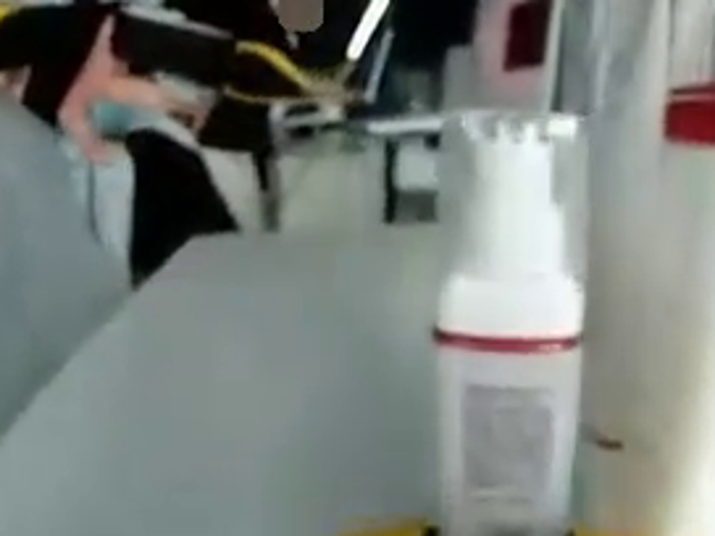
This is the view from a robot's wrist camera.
Could you estimate how far the surface at 130,342 is from the camera, in cm? Roughly is fine. Don't use digits. Answer: Thirty-three centimetres
How far into the scene is the surface at 61,261, counting from the camera, in cm? Roughly is fine. Don't use digits. Answer: Thirty-eight centimetres
Estimate the distance between the camera and the surface at 322,285. (in cm) Roughly is fine. Don't use digits. Answer: Forty-three centimetres
